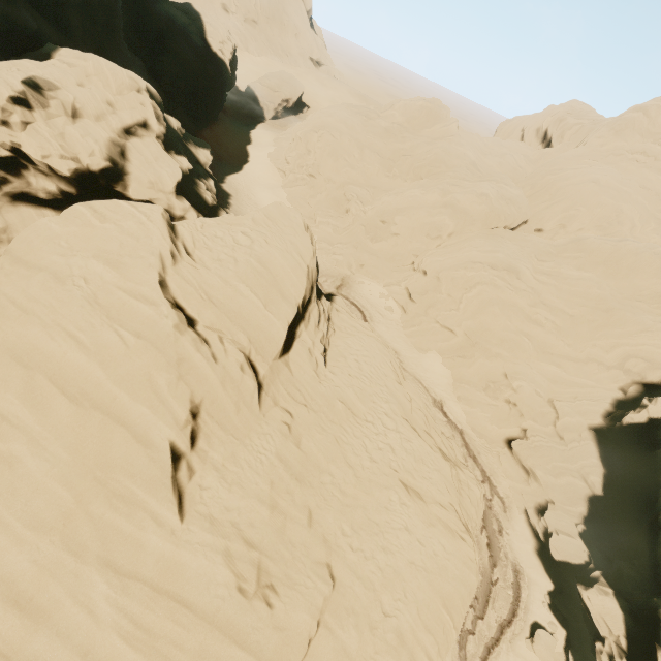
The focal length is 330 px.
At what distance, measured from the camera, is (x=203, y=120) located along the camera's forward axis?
4625cm

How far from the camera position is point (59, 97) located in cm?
2039

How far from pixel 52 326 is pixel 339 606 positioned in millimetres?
12233

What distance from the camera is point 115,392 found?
9984mm

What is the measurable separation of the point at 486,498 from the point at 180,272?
24.2 metres

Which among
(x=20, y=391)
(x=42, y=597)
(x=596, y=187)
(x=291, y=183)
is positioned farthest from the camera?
(x=291, y=183)

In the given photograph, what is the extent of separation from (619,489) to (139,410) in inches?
1018

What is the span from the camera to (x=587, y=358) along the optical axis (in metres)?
25.9

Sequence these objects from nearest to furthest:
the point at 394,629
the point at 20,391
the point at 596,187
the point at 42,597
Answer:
the point at 42,597 → the point at 20,391 → the point at 394,629 → the point at 596,187

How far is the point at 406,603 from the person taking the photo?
1105 cm

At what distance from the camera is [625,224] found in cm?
3180

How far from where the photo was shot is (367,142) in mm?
39812

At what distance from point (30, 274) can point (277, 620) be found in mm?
12950

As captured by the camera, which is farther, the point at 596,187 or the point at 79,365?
the point at 596,187

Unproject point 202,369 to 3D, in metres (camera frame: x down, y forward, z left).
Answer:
(1.31, 11.20, 4.32)

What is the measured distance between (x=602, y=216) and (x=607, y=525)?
90.6ft

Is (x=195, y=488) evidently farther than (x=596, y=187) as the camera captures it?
No

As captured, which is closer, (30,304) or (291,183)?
(30,304)

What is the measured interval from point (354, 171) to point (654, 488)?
3759 cm

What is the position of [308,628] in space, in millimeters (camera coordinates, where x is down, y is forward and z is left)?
(8170, 9062, 609)

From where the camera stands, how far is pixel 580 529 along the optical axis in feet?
66.0

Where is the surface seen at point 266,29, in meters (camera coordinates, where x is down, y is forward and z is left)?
(-65.30, 71.69, 13.78)

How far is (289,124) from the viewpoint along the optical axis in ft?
198
